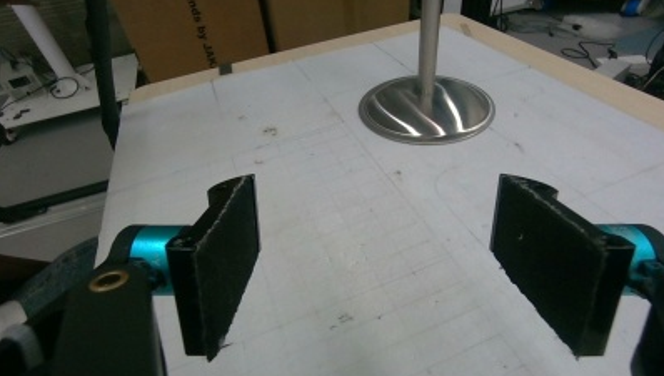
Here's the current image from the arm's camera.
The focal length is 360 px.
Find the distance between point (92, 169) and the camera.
161.2 cm
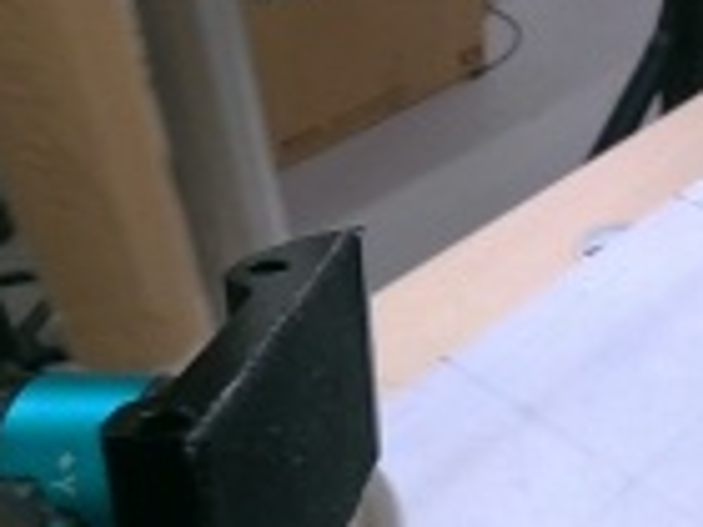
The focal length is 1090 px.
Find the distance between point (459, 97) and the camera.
212.4 cm
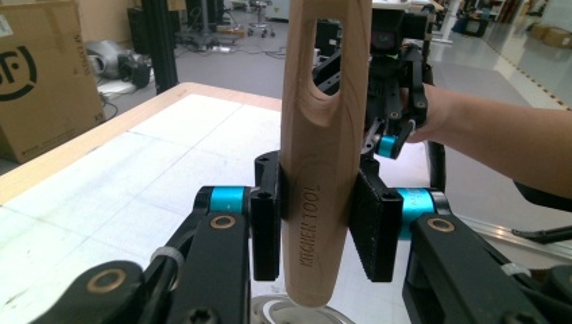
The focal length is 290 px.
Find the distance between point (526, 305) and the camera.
4.8 cm
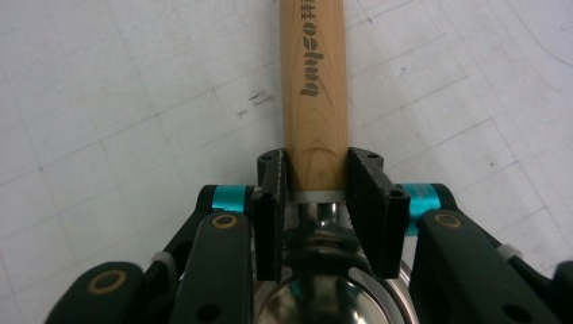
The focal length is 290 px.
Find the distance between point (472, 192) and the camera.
11.3 cm
